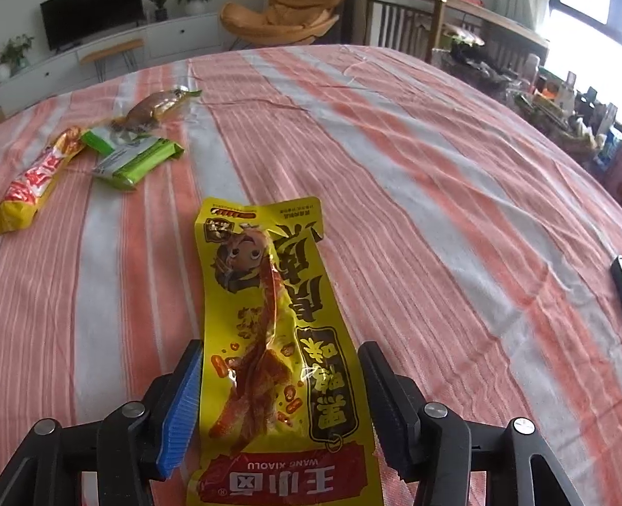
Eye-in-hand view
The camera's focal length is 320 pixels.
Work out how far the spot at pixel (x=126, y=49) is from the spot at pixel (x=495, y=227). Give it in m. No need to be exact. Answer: 2.60 m.
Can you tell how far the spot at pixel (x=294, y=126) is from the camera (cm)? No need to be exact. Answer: 25 cm.
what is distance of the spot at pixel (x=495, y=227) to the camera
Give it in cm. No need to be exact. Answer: 19 cm.
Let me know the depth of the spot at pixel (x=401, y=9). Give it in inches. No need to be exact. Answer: 61 in.
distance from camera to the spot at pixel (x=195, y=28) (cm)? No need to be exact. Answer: 196 cm.
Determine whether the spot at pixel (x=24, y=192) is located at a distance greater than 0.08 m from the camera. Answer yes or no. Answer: Yes.
